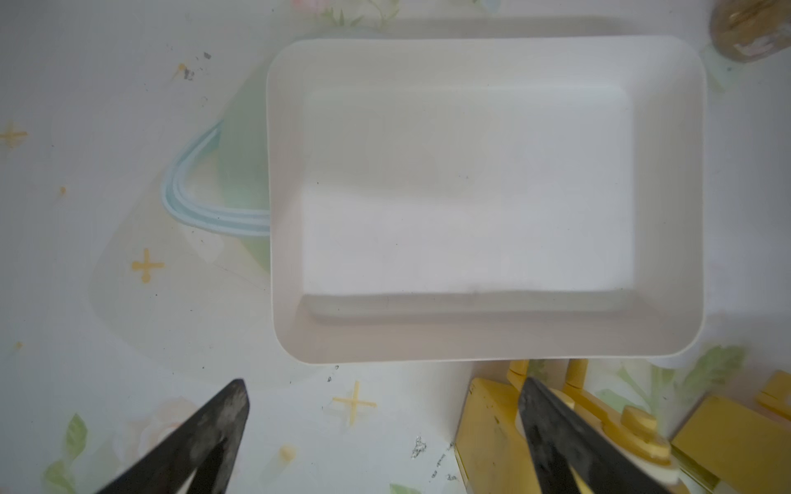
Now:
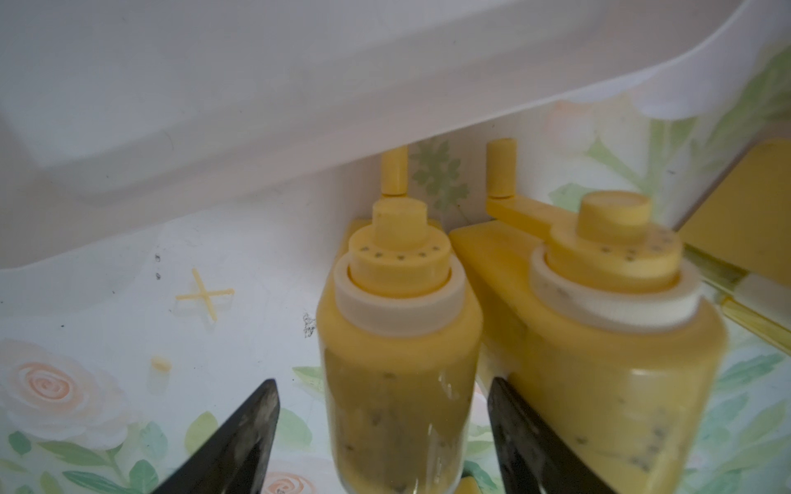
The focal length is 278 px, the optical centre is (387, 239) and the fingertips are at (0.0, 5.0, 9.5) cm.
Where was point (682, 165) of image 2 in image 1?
[670, 395]
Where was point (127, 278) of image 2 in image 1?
[306, 375]
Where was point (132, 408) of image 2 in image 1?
[232, 493]
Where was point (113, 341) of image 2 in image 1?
[262, 422]
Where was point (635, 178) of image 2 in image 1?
[644, 395]
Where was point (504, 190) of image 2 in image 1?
[577, 383]
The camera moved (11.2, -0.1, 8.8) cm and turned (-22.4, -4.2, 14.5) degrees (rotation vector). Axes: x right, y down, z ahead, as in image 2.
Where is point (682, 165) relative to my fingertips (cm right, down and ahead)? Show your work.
In image 1: (670, 395)
Lens distortion: small, but non-square pixels can throw off triangulation
Depth ≈ 12.3 cm
Right of the camera ≈ 13.1 cm
Down from the camera ≈ -3.1 cm
From the fingertips = (right, down, depth) − fingertips = (13.1, -3.1, 12.3) − (0.0, 5.0, 9.5) = (13.1, -8.1, 2.8) cm
If I closed now, would that point be between the fingertips? no
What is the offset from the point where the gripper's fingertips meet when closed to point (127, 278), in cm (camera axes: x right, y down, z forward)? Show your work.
In image 1: (306, 375)
Lens distortion: small
Corrected for the turn = (306, 375) rotated by (22.4, 4.2, -14.5) degrees = (354, 268)
Disparity in x = 354 − 127 = 227 px
Pixels from centre = 354 − 387 = -33 px
Depth = (focal length × move right − pixels from centre × move ahead) / disparity = (278 × 11.2 − (-33) × 8.8) / 227 = (3113.6 − (-290.4)) / 227 = 3404 / 227 = 15.0 cm
Right of the camera = (x − centre x) × depth / focal length = (127 − 387) × 15.0 / 278 = -14.0 cm
Down from the camera = (y − centre y) × depth / focal length = (278 − 239) × 15.0 / 278 = 2.1 cm
From the fingertips = (right, down, depth) − fingertips = (-14.0, 2.1, 15.0) − (0.0, 5.0, 9.5) = (-14.0, -2.9, 5.5) cm
If I closed now, would that point be between the fingertips? no
